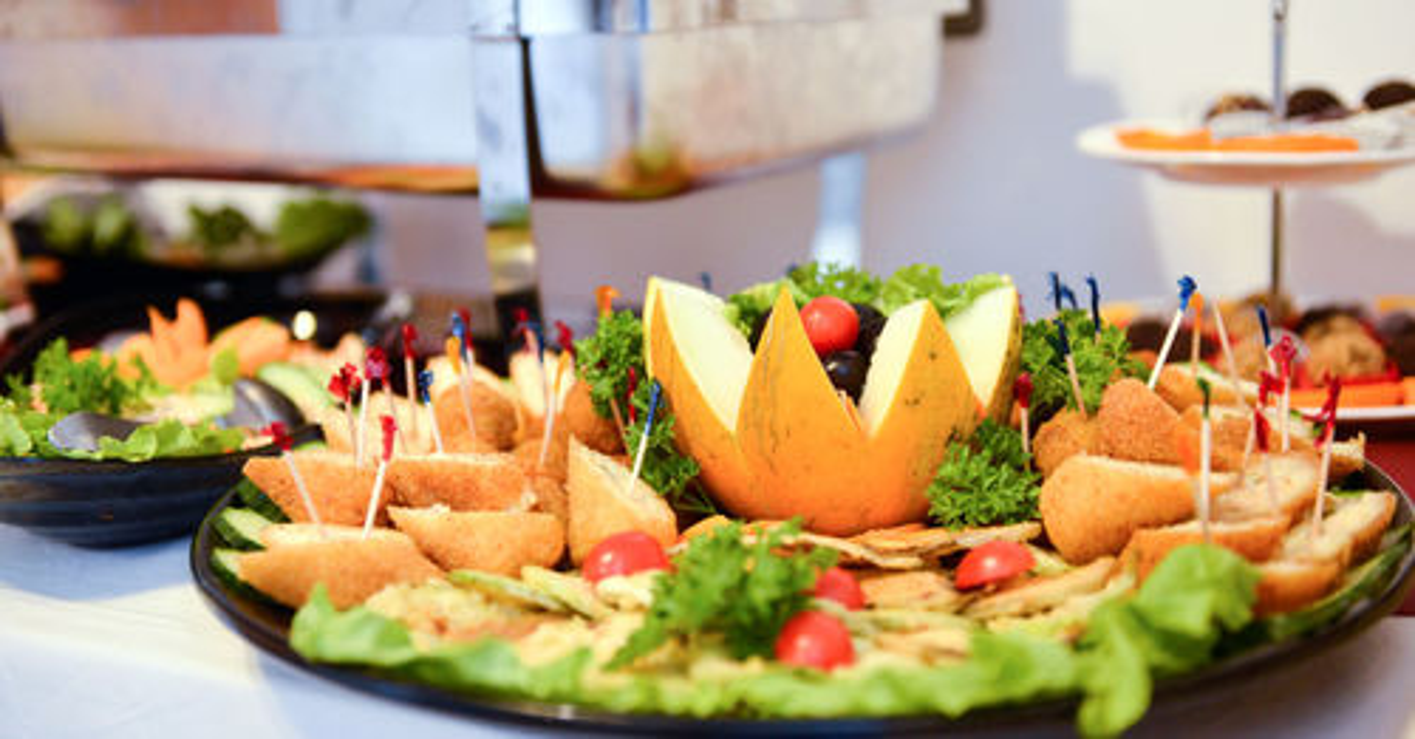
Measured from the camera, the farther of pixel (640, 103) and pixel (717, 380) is pixel (640, 103).
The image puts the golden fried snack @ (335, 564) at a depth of 27.6 inches.
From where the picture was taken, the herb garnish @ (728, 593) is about 25.2 inches away.
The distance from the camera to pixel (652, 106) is 37.1 inches.
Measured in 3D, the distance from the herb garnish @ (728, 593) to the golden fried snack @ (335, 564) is 5.9 inches.
